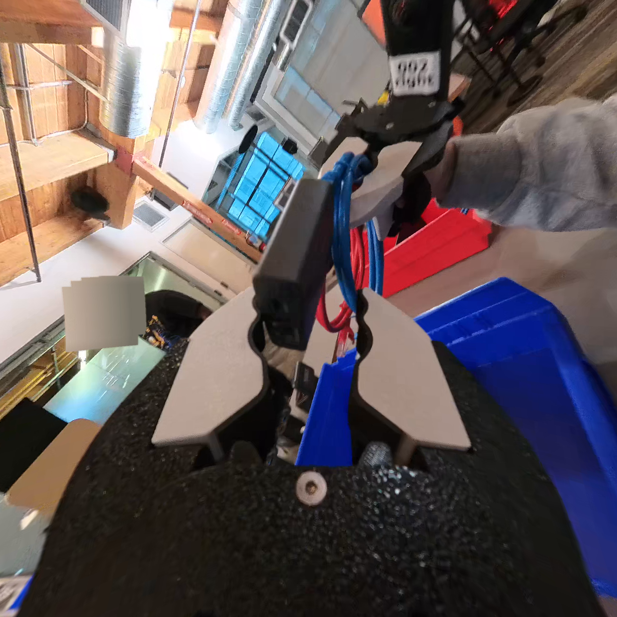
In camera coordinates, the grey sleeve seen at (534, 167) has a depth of 23.1 centimeters.
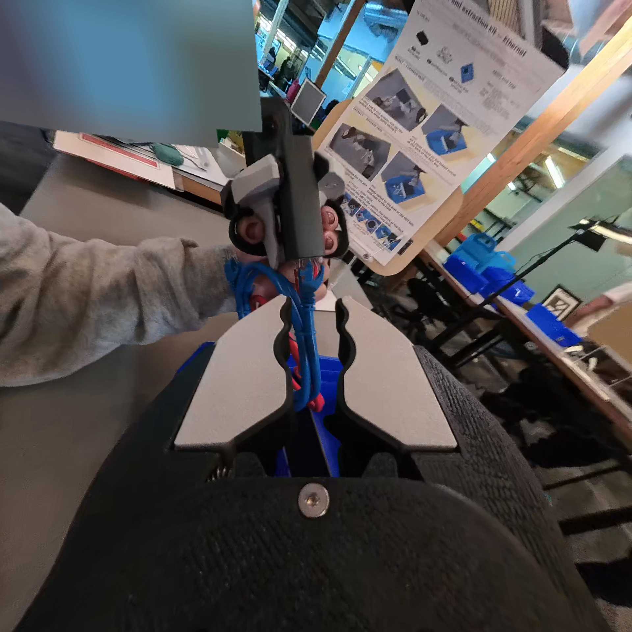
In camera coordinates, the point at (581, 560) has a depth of 177.4 centimeters.
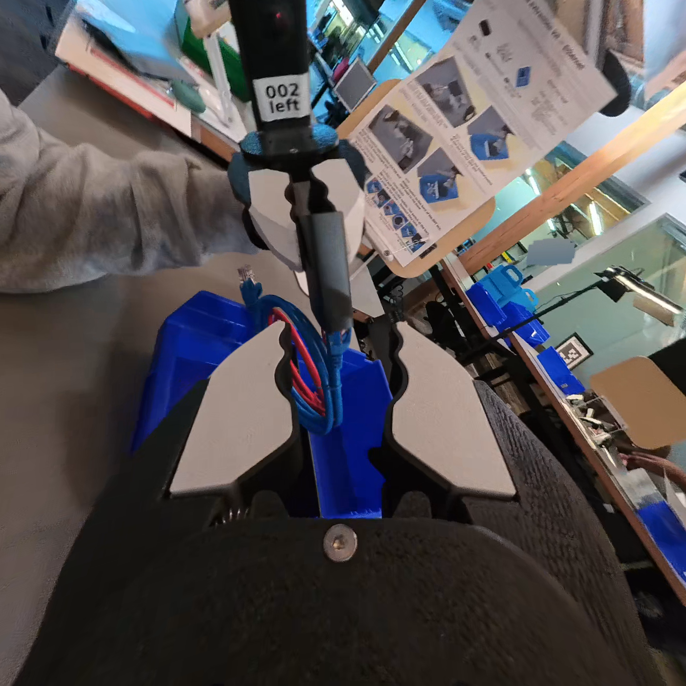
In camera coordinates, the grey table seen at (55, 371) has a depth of 25.2 centimeters.
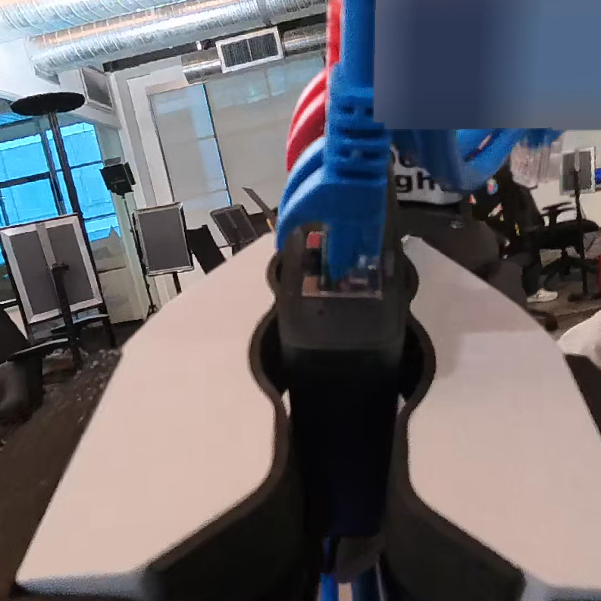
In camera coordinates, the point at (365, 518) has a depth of 10.5 centimeters.
